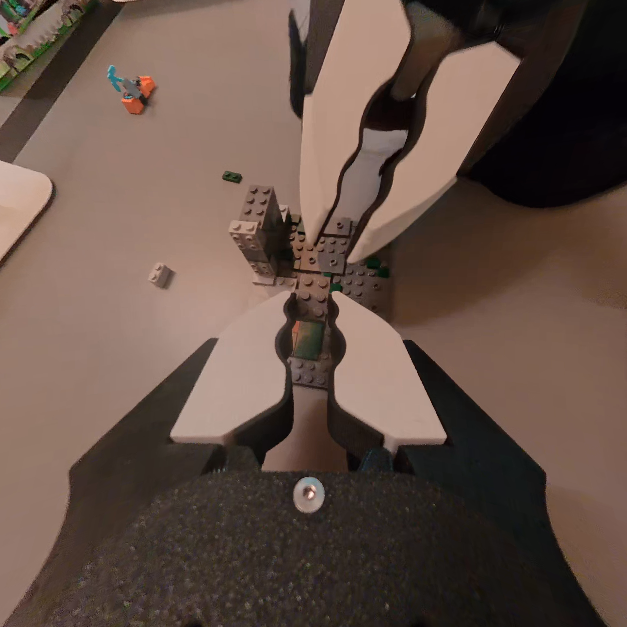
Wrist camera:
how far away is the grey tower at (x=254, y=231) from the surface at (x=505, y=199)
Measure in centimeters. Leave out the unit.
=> 19.5
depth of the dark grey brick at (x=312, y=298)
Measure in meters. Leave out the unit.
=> 0.139
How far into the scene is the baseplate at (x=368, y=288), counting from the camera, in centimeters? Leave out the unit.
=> 18.5
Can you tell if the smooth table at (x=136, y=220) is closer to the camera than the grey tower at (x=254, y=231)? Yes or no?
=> no
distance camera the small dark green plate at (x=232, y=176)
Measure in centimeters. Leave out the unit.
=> 23.1
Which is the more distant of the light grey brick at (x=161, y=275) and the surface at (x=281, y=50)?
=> surface at (x=281, y=50)
